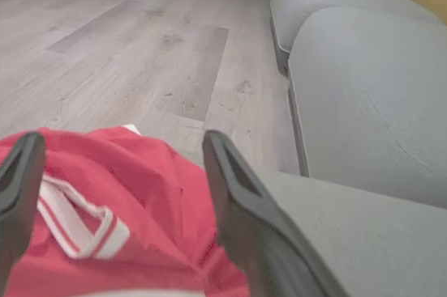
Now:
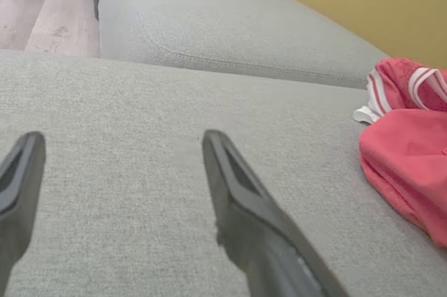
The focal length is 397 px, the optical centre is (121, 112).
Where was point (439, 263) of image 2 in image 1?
out of view
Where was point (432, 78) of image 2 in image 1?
out of view
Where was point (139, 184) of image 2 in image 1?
out of view
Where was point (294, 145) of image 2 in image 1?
out of view
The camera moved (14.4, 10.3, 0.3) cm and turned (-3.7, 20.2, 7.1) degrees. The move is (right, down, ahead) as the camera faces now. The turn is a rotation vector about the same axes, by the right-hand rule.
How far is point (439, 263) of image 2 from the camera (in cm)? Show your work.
In image 1: out of view, so can't triangulate
Depth ≈ 23.5 cm
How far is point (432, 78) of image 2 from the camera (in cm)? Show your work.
In image 1: out of view, so can't triangulate
Depth ≈ 32.6 cm
